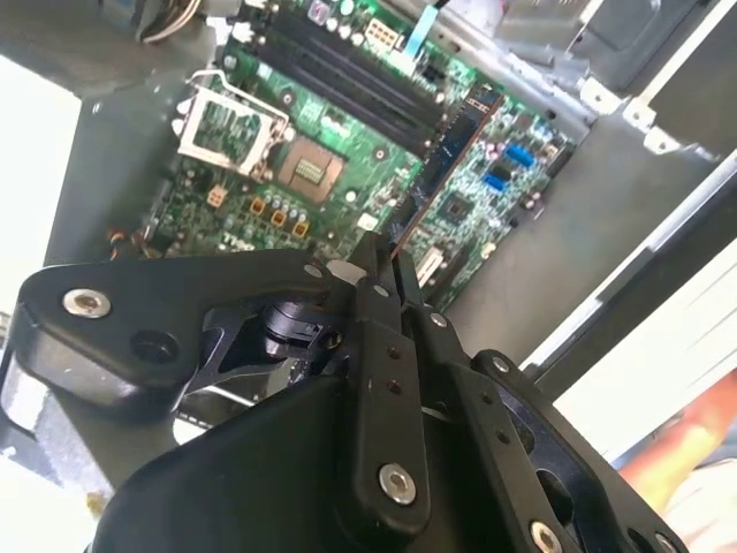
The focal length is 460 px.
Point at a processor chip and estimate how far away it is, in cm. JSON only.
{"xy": [311, 169], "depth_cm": 34.1}
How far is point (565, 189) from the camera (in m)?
0.322
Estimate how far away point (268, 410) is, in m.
0.073
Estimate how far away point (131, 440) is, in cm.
6.5
